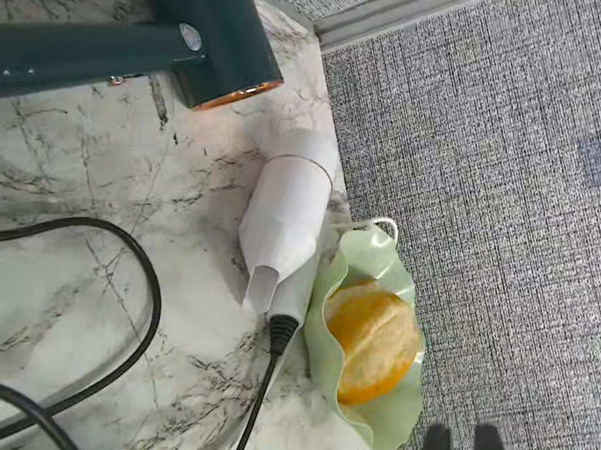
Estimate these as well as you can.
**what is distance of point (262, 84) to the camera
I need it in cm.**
38.1 centimetres.

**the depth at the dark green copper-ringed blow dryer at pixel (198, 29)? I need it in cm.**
36.5 centimetres.

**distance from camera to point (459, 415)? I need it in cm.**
63.5 centimetres.

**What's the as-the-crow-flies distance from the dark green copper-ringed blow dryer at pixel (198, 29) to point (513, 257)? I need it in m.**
0.457 metres.

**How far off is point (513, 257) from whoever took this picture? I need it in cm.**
58.5 centimetres.

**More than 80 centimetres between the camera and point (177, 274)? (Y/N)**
N.

